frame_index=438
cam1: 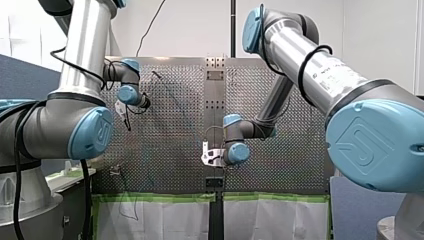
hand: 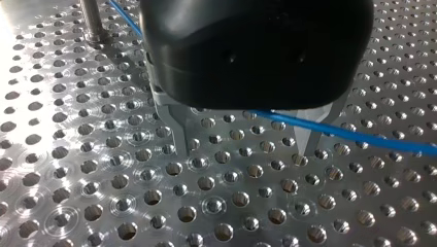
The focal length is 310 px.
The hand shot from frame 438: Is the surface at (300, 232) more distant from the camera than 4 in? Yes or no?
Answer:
yes
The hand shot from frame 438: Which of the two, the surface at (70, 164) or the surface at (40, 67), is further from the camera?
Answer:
surface at (40, 67)
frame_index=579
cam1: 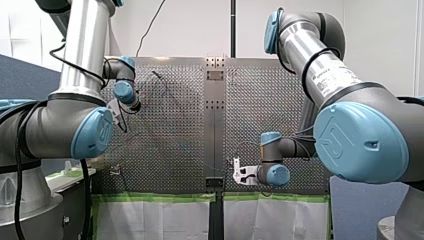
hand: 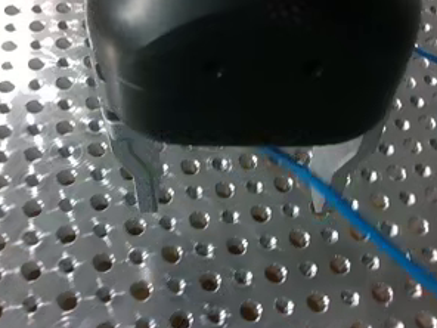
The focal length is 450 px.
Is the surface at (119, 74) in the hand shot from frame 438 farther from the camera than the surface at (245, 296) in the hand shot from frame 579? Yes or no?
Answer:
yes
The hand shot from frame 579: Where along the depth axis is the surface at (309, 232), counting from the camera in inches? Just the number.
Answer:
7.9
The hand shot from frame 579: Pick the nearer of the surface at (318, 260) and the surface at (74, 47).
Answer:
surface at (318, 260)
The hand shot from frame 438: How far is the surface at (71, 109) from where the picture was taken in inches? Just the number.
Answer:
7.8
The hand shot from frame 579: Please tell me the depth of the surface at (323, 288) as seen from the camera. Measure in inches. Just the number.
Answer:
7.4
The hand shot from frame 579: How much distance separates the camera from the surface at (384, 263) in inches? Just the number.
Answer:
7.8
